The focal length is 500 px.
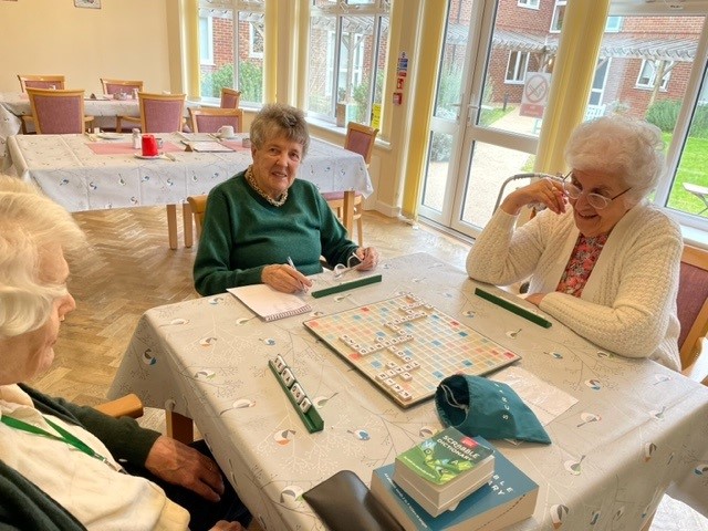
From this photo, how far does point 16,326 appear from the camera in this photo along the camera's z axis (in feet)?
2.37

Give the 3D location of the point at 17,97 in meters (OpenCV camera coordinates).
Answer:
(-3.28, -1.63, 4.91)

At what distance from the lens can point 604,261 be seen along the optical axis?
4.79 ft

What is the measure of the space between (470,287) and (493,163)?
9.87ft

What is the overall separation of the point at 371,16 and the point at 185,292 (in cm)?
363

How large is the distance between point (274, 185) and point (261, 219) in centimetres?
14

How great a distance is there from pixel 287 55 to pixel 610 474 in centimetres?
618

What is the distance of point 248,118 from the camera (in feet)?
21.7

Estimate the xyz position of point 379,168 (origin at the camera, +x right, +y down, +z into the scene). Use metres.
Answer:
(0.26, -0.96, 5.01)

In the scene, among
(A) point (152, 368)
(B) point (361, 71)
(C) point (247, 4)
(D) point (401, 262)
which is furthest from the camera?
(C) point (247, 4)

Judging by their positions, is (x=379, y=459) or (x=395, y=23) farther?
(x=395, y=23)

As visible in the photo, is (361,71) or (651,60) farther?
(361,71)

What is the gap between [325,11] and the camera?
5672 millimetres

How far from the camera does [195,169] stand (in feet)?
9.96

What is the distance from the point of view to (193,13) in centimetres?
664

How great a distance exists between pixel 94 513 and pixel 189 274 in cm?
268

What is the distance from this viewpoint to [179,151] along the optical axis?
336 centimetres

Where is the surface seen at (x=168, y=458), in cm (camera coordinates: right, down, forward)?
(-41, 43, 113)

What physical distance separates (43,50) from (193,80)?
1.76 metres

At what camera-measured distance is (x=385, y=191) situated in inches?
198

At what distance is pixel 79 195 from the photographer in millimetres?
2707

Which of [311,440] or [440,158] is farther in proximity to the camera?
[440,158]

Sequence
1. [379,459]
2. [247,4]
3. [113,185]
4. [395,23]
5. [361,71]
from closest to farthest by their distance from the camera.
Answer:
[379,459], [113,185], [395,23], [361,71], [247,4]
